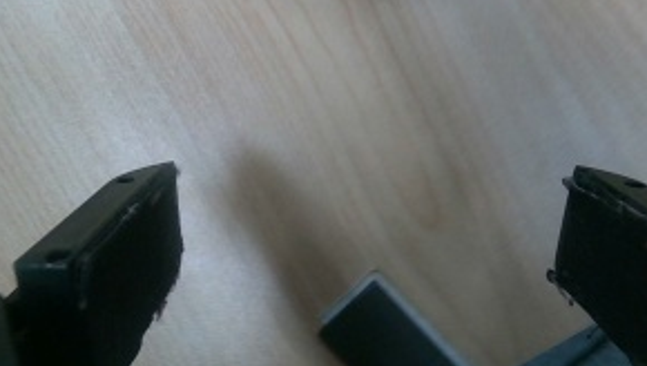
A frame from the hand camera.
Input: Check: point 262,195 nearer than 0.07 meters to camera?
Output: no
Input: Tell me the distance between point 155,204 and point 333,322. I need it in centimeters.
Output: I get 6.5 centimeters.
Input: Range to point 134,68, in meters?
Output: The depth is 0.126 meters.
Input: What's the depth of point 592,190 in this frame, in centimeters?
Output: Somewhere near 8.4 centimeters.
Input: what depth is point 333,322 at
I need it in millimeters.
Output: 130 millimeters.
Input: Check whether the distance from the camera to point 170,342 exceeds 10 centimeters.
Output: yes
